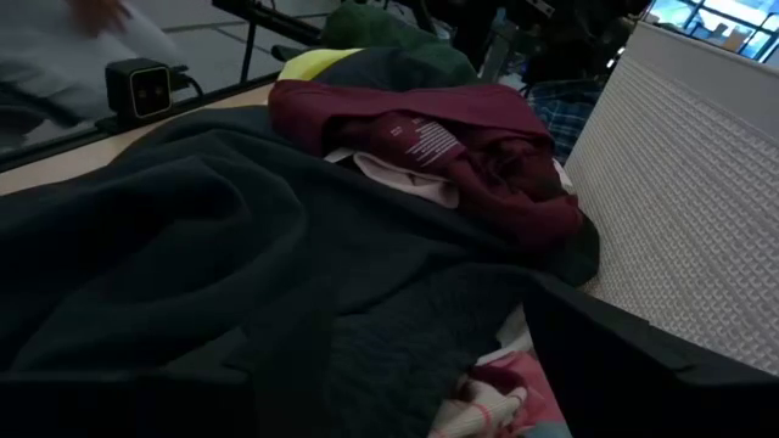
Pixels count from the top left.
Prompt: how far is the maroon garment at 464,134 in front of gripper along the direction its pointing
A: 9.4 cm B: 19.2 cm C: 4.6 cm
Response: B

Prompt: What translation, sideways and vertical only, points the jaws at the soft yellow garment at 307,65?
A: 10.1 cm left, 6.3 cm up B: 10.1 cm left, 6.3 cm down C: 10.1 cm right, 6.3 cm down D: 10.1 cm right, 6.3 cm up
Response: A

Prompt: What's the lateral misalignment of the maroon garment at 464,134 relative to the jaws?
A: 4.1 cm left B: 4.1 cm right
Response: B

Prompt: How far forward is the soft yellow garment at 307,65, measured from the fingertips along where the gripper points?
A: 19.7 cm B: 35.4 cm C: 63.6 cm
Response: B

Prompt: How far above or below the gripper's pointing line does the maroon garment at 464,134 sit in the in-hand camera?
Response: 1.4 cm up

